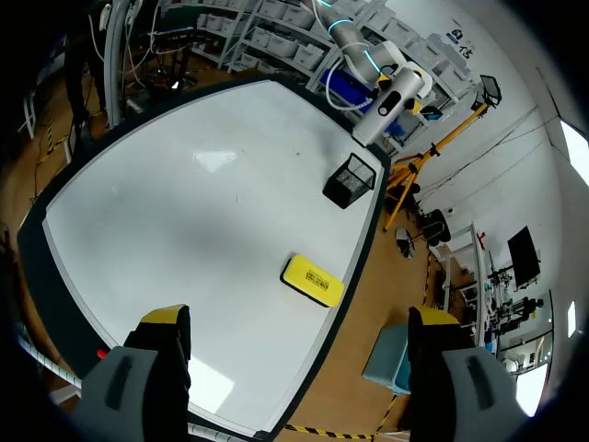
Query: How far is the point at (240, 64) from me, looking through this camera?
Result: It's 1.820 m away.
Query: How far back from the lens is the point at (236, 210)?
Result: Looks like 0.330 m.
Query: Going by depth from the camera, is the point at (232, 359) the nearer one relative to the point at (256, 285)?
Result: Yes
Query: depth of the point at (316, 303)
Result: Depth: 0.323 m.
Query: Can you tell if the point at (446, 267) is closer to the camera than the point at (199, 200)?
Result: No
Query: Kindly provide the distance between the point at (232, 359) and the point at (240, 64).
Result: My estimate is 2.893 m.
